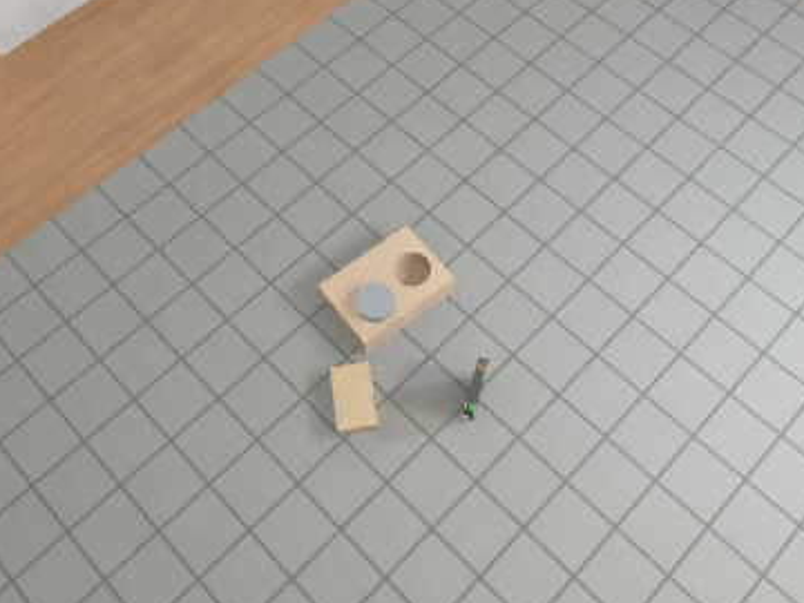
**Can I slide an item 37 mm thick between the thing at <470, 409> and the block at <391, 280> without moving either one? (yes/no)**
yes

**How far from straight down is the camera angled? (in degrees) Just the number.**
24

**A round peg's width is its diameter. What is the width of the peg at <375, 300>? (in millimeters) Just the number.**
37

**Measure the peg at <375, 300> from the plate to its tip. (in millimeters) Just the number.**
9

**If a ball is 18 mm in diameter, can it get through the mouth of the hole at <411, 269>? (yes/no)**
yes

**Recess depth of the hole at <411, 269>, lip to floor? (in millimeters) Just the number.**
20

